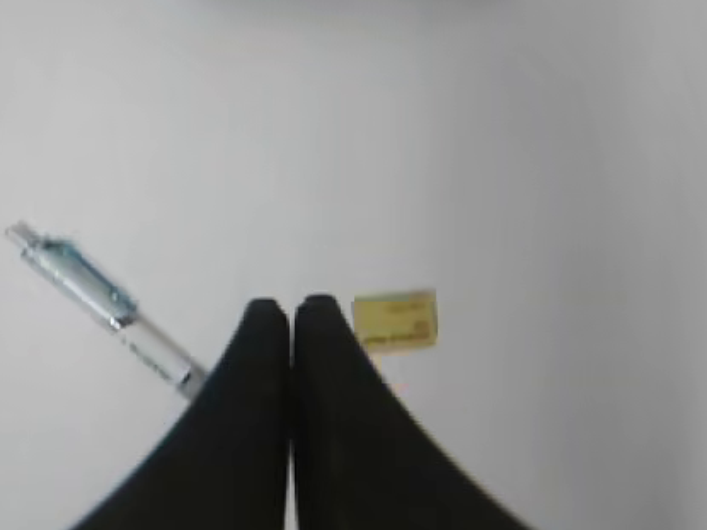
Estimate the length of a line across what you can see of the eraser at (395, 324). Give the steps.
Physical size ≈ 2.3 cm
Edges: (393, 293), (398, 351)
Size in the image = √((398 - 393)² + (351 - 293)²) = 58 px
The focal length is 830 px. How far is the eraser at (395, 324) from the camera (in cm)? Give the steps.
Depth = focal length × physical size / size in the image = 830 × 2.3 / 58 = 32.9 cm
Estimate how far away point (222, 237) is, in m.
0.34
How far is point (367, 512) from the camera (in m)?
0.07
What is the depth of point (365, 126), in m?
0.34
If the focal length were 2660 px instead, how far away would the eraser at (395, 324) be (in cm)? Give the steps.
Depth = focal length × physical size / size in the image = 2660 × 2.3 / 58 = 105.5 cm
